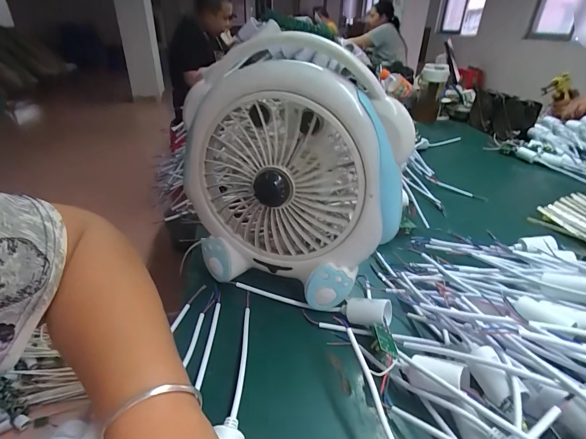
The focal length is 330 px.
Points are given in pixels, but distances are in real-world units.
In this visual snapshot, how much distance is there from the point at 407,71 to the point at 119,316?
153.8 cm

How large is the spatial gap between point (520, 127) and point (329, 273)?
85.2cm

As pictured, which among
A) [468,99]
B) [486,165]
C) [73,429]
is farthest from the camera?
[468,99]

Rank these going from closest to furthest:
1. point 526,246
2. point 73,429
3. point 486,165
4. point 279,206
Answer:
point 73,429
point 279,206
point 526,246
point 486,165

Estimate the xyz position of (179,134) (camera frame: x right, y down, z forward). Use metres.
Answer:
(-0.268, -0.201, 0.788)

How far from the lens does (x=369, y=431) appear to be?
28.0 centimetres

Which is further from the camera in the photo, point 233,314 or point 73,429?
point 233,314

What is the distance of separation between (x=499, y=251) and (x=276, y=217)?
1.093 feet

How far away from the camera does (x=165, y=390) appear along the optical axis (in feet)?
0.690

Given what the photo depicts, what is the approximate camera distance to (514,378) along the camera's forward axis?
0.250 metres

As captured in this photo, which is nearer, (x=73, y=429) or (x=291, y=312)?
(x=73, y=429)

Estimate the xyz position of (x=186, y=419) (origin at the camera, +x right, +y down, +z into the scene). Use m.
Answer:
(-0.066, 0.124, 0.206)

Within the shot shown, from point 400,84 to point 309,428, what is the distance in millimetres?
1115

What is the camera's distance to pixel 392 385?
0.302 metres

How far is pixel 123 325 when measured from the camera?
240 mm

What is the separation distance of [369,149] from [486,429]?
0.243 meters

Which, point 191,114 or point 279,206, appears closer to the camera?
point 279,206

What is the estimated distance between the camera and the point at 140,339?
0.783 feet

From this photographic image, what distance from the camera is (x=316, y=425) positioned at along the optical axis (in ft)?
0.938

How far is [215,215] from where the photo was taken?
15.74 inches

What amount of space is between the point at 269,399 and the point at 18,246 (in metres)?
0.234

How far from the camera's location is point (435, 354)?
0.296 m

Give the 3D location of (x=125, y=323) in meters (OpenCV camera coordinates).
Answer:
(-0.121, 0.076, 0.241)
